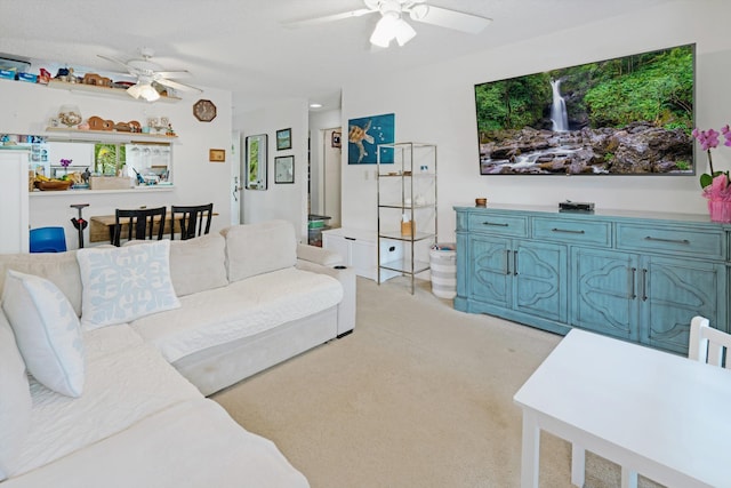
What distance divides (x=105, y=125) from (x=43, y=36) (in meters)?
1.21

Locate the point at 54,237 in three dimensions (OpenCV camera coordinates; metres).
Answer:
(-2.85, -0.06, 3.57)

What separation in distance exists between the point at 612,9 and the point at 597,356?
281cm

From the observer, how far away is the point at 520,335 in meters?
3.09

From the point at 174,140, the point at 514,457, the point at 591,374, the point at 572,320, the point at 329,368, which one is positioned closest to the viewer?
the point at 591,374

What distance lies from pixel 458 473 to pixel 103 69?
543 centimetres

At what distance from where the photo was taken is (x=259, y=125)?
7.20 m

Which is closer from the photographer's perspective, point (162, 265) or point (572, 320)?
point (162, 265)

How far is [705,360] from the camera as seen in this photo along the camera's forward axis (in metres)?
1.44

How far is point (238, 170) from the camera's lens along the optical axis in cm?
796

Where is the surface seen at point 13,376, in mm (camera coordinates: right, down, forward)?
(-1015, 382, 1121)

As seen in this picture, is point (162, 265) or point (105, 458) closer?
point (105, 458)

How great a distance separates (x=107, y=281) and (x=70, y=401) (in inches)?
34.1

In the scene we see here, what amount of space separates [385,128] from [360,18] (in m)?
1.87

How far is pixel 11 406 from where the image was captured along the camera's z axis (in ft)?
3.52

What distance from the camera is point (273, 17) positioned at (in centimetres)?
304

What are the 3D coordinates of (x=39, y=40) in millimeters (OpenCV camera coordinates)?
(-2976, -1855, 3553)

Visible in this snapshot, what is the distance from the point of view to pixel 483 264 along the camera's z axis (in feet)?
11.4

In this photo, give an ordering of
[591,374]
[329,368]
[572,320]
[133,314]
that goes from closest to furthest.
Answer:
[591,374]
[133,314]
[329,368]
[572,320]

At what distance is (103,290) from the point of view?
6.79ft

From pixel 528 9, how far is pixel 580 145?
1108 millimetres

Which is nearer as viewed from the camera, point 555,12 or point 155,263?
point 155,263

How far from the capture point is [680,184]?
113 inches
